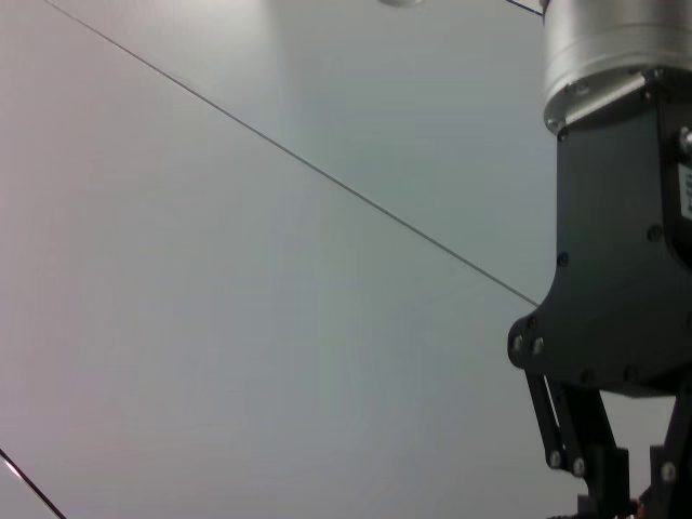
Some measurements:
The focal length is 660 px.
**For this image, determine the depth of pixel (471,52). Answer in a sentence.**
The distance from the camera to pixel (471,52) is 75.4 centimeters.

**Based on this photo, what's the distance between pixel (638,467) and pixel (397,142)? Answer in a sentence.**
The direct distance between pixel (638,467) and pixel (397,142) works out to 36.6 centimeters.

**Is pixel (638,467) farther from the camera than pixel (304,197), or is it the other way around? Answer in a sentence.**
Of pixel (638,467) and pixel (304,197), the more distant from the viewpoint is pixel (304,197).

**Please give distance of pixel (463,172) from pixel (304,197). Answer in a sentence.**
The real-world distance between pixel (463,172) and pixel (304,197) is approximately 15.8 centimeters.

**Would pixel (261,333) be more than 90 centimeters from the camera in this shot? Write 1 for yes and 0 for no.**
0

